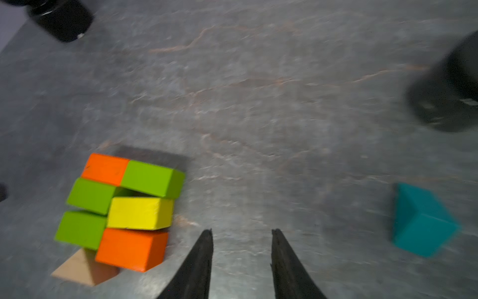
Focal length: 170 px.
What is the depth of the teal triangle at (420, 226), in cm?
14.9
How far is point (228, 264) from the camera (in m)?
0.175
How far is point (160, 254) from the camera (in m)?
0.180
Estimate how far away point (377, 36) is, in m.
0.227
